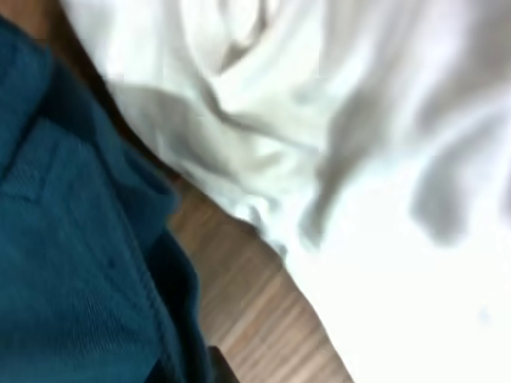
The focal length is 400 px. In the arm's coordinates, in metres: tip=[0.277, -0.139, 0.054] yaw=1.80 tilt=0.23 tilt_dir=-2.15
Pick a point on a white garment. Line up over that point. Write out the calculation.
White garment: at (374, 122)
Where the gripper would land: (224, 265)
Error right in the picture: about 0.044 m
Error up in the picture: about 0.056 m
Picture right, in the arm's axes = (cos(yaw), sin(yaw)) = (cos(1.80), sin(1.80)) = (-0.227, 0.974)
Picture up, in the arm's axes = (-sin(yaw), cos(yaw)) = (-0.974, -0.227)
Move = error right * picture right + error up * picture up = 0.044 * (-0.227, 0.974) + 0.056 * (-0.974, -0.227) = (-0.065, 0.030) m
New position = tip + move = (0.277, -0.139) + (-0.065, 0.030) = (0.212, -0.109) m
Length of the move = sqrt((-0.065)^2 + 0.030^2) = 0.072 m
Lined up already (within 0.02 m)? 0.072 >= 0.02, so no
